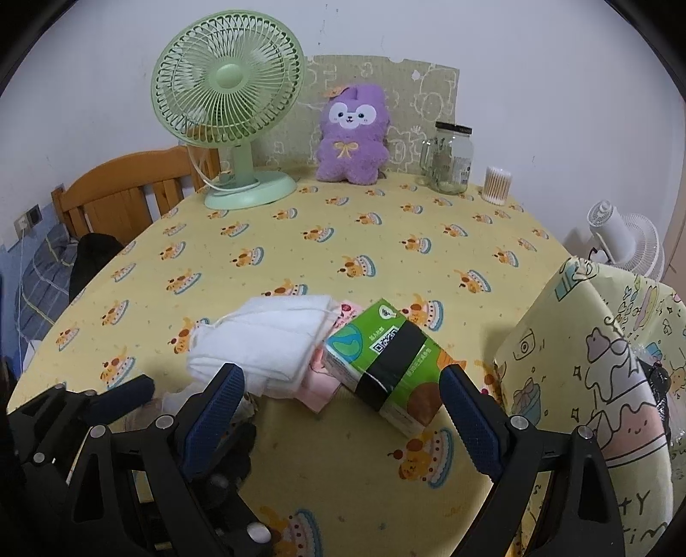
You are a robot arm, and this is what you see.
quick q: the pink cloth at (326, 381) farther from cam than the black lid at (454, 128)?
nope

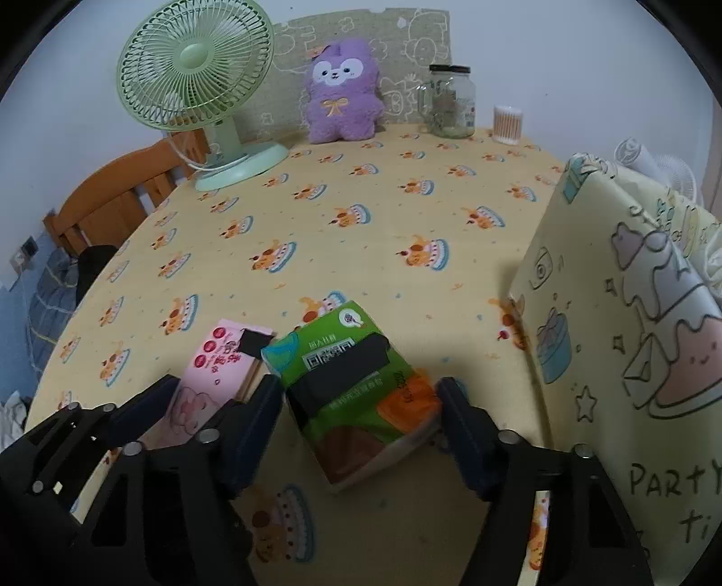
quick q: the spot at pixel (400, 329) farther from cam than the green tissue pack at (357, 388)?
yep

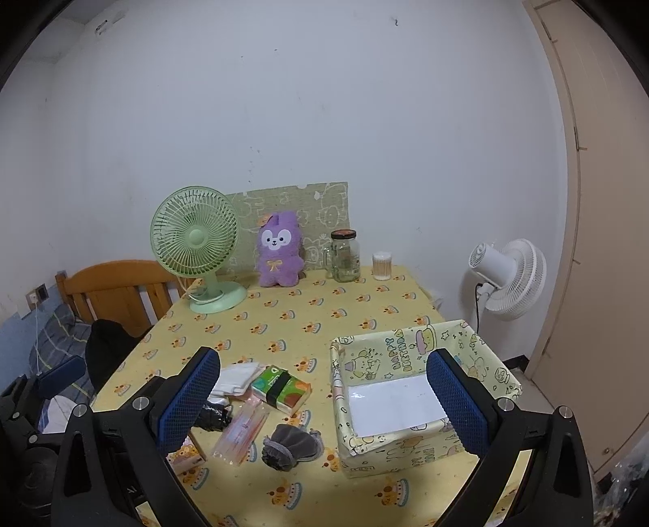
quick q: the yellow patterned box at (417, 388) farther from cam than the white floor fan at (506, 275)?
nope

